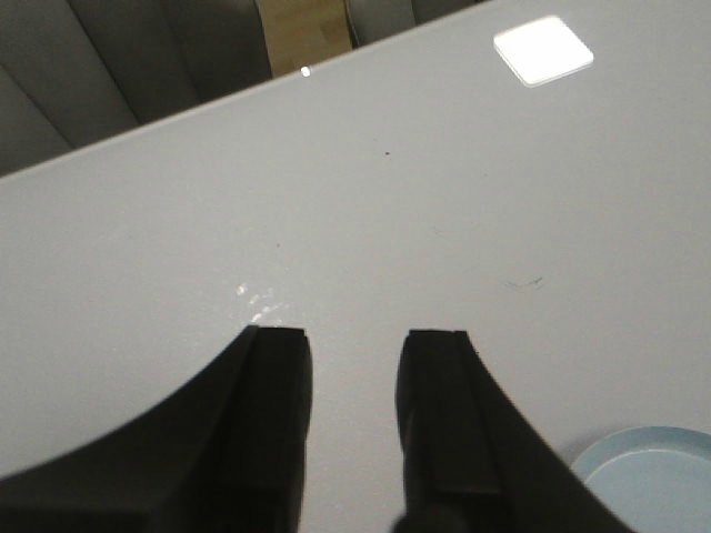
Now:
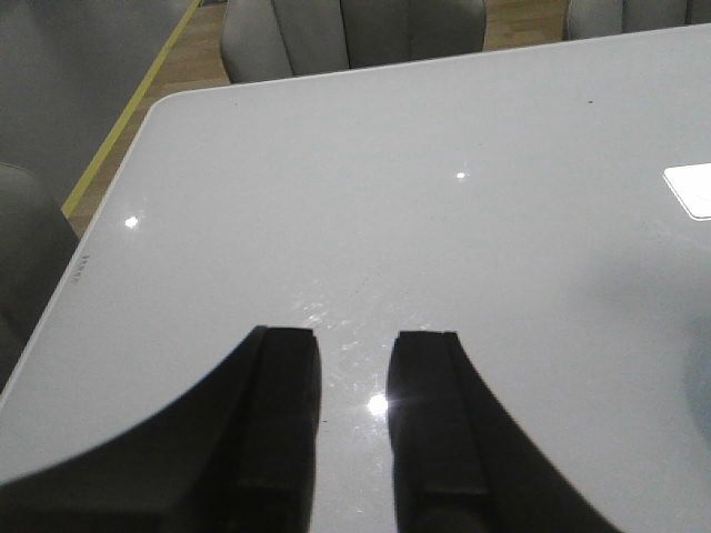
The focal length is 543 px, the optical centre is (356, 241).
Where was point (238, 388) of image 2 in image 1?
on the gripper
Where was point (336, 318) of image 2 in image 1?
out of view
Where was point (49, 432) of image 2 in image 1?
out of view
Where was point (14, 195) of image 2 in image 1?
out of view
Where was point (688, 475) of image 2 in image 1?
out of view
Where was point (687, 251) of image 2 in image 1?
[513, 380]
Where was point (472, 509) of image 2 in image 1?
on the gripper
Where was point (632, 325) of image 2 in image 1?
hidden
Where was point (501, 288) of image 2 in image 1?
[338, 482]
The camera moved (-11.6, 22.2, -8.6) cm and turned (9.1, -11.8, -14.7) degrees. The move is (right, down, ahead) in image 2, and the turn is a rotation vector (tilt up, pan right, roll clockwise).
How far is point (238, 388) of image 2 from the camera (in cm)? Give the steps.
Match in image 1: it moves with the camera, so can't triangulate
Depth by eye ≈ 8.8 cm
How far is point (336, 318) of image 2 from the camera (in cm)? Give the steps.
Match in image 1: out of view, so can't triangulate
Depth by eye ≈ 49.5 cm
